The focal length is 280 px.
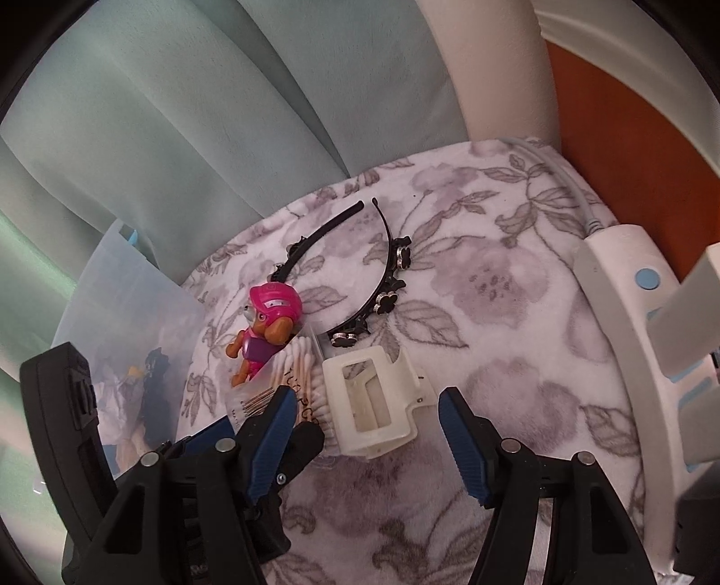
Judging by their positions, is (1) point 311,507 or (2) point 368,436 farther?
(1) point 311,507

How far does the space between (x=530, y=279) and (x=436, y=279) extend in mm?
59

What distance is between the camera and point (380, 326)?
172 mm

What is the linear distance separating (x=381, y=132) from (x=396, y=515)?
29.0 cm

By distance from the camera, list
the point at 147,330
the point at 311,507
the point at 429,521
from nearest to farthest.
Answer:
1. the point at 429,521
2. the point at 311,507
3. the point at 147,330

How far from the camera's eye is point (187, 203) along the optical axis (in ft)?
0.880

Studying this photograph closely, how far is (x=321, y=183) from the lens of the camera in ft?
0.875

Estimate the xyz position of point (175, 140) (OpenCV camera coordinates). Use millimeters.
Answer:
(-203, -190, 199)

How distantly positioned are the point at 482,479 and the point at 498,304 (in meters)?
0.104

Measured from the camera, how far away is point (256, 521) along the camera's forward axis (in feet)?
0.212

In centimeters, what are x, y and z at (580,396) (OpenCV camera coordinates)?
(10.2, 3.7, 9.7)

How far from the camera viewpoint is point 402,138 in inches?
8.83

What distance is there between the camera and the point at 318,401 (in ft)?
0.465

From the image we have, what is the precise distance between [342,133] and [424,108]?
8.0cm

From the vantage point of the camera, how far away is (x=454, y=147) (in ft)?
0.731

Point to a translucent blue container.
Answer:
[117, 324]

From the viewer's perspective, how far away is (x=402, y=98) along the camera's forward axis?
185 mm

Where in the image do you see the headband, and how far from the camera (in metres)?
(386, 288), 0.175 metres

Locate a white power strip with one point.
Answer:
(629,315)

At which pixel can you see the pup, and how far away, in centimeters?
(266, 324), 17.7 centimeters

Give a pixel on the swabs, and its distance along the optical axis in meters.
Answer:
(297, 374), 0.154 meters

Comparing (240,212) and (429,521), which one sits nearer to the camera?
(429,521)
